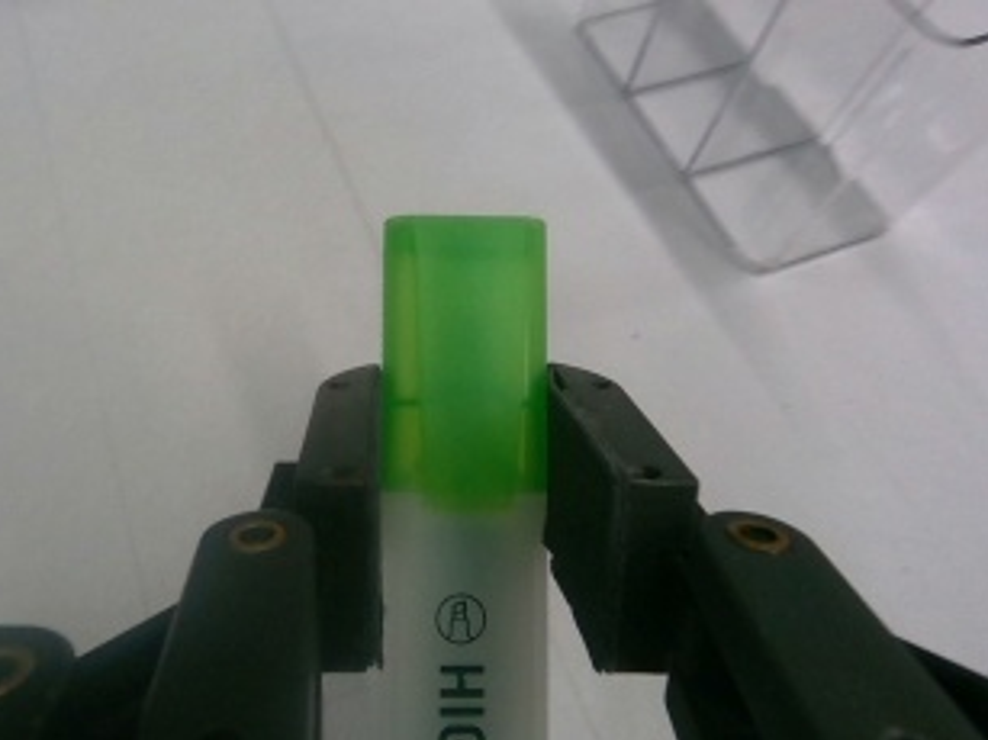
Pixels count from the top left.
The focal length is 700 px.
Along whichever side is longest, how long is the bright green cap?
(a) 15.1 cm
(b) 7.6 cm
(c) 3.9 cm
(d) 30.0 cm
c
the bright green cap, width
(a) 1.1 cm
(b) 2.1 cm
b
